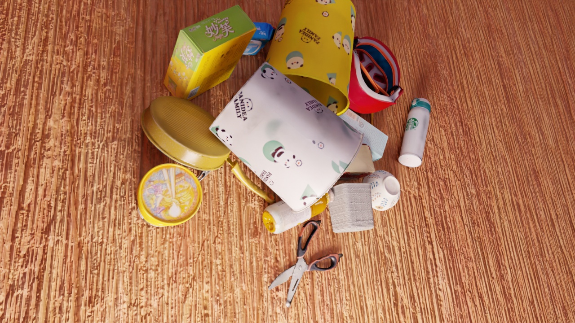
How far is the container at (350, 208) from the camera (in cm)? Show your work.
Opposite edges: (350, 183), (350, 232)
Real span ≈ 12.4 cm
Span in pixels = 232 - 183 = 49 px
Focal length ≈ 410 px
Distance = focal length · real span / span in pixels = 410 · 12.4 / 49 = 103.8 cm
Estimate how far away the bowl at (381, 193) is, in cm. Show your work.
Opposite edges: (376, 170), (390, 208)
Real span ≈ 10.9 cm
Span in pixels = √((390 - 376)² + (208 - 170)²) = 40 px
Distance = focal length · real span / span in pixels = 410 · 10.9 / 40 = 111.7 cm
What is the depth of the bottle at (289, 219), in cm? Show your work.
Opposite edges: (263, 224), (333, 192)
Real span ≈ 18.2 cm
Span in pixels = √((333 - 263)² + (224 - 192)²) = 77 px
Distance = focal length · real span / span in pixels = 410 · 18.2 / 77 = 96.9 cm
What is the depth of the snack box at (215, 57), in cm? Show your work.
Opposite edges: (163, 80), (255, 28)
Real span ≈ 23.3 cm
Span in pixels = √((255 - 163)² + (80 - 28)²) = 106 px
Distance = focal length · real span / span in pixels = 410 · 23.3 / 106 = 90.1 cm
